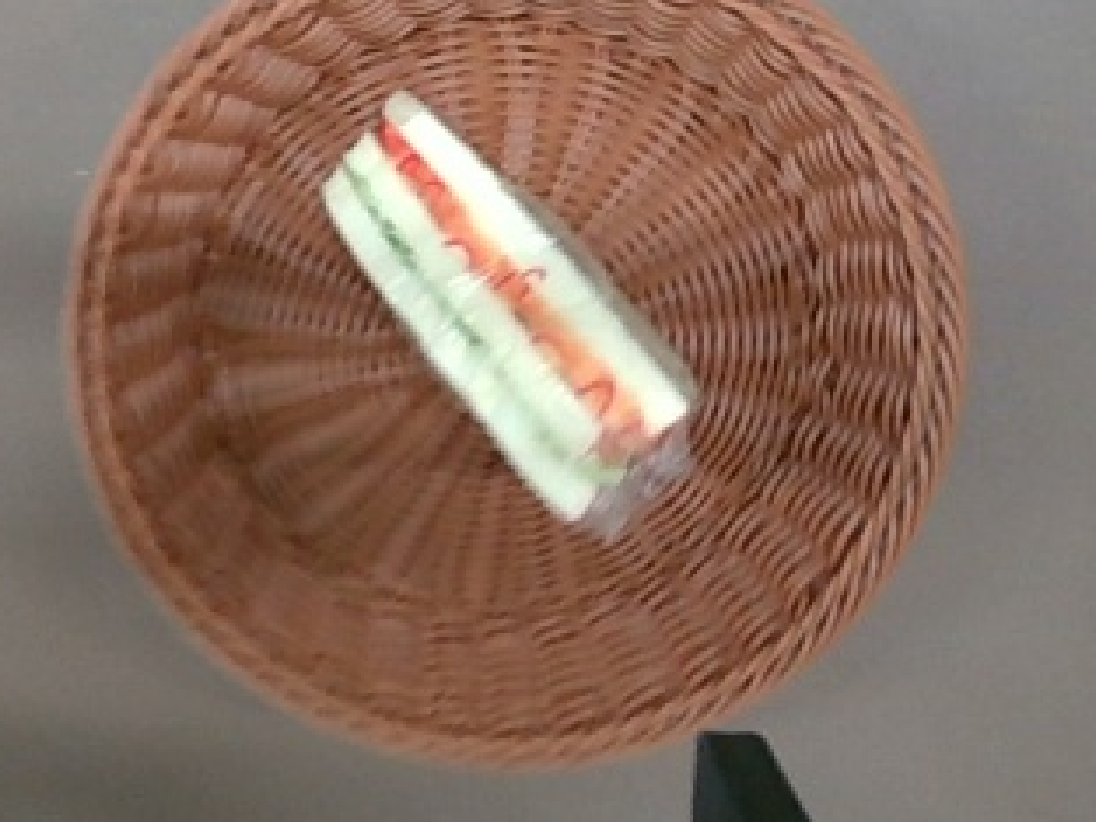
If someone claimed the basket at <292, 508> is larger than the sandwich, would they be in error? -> no
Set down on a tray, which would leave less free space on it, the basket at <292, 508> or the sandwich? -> the basket
